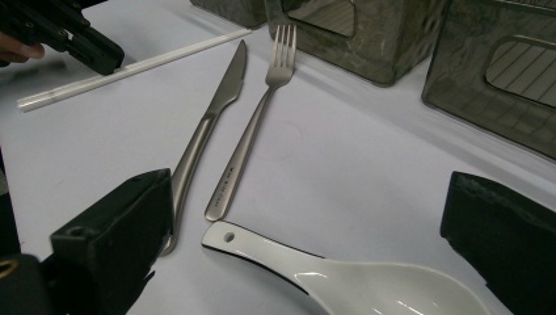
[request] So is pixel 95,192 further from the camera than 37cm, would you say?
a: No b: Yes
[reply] a
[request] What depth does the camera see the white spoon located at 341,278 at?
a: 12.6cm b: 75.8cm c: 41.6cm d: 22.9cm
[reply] a
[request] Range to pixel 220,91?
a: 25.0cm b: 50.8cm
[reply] a
